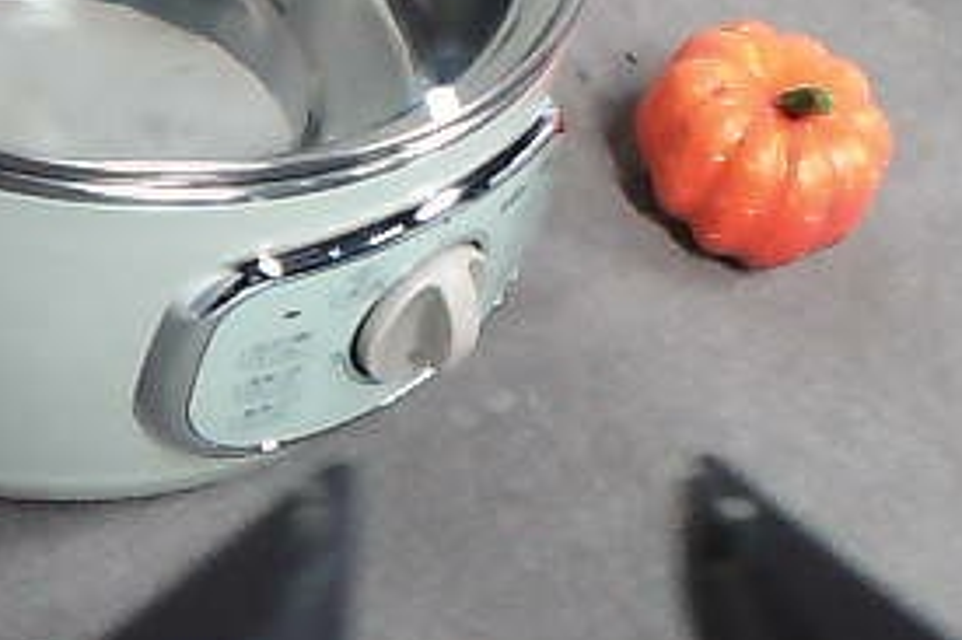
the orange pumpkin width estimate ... 3.2 inches.
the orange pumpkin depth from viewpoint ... 19.9 inches.
